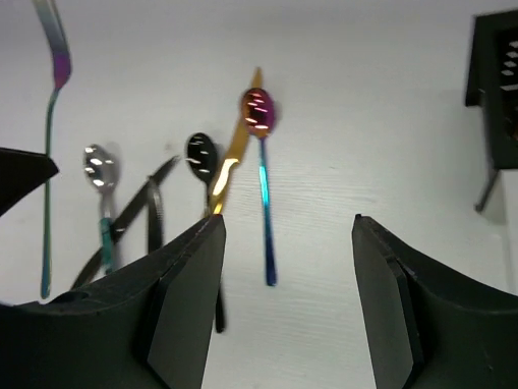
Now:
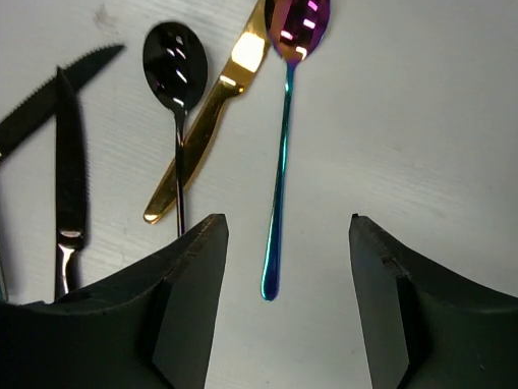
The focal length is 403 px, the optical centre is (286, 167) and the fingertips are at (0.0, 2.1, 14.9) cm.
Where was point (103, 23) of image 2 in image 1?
[169, 149]
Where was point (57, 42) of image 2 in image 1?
[149, 165]
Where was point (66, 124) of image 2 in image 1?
[152, 205]
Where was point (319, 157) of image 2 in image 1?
[287, 186]
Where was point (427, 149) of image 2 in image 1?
[352, 161]
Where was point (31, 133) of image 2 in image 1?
[136, 214]
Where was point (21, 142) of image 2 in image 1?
[132, 220]
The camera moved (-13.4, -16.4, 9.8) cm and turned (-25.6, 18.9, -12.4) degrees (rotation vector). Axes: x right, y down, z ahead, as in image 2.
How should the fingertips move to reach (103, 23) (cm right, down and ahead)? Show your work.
Same point in image 1: (169, 149)
Lens distortion: small
Without the rotation = (169, 149) rotated by (25.6, -18.9, 12.4) degrees = (-1, -128)
Parallax in y = -128 - 23 = -151 px
Pixels from centre = -128 - 167 = -295 px
Depth = (focal length * move down - pixels from centre * move ahead) / parallax = (403 * (-16.4) - (-295) * 9.8) / (-151) = (-6609.2 - (-2891)) / (-151) = -3718.2 / (-151) = 24.6 cm
Right of the camera ~ -11.3 cm
Down from the camera ~ -8.9 cm
From the fingertips = (right, down, depth) - fingertips = (-11.3, -8.9, 24.6) - (0.0, 2.1, 14.9) = (-11.3, -11.0, 9.7) cm
Between the fingers? no
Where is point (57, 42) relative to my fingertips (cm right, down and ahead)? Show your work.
Same point in image 1: (149, 165)
Lens distortion: small
Without the rotation = (149, 165) rotated by (25.6, -18.9, 12.4) degrees = (-34, -113)
Parallax in y = -113 - 42 = -155 px
Pixels from centre = -113 - 167 = -280 px
Depth = (focal length * move down - pixels from centre * move ahead) / parallax = (403 * (-16.4) - (-280) * 9.8) / (-155) = (-6609.2 - (-2744)) / (-155) = -3865.2 / (-155) = 24.9 cm
Right of the camera ~ -14.3 cm
Down from the camera ~ -7.9 cm
From the fingertips = (right, down, depth) - fingertips = (-14.3, -7.9, 24.9) - (0.0, 2.1, 14.9) = (-14.3, -10.0, 10.0) cm
Between the fingers? no
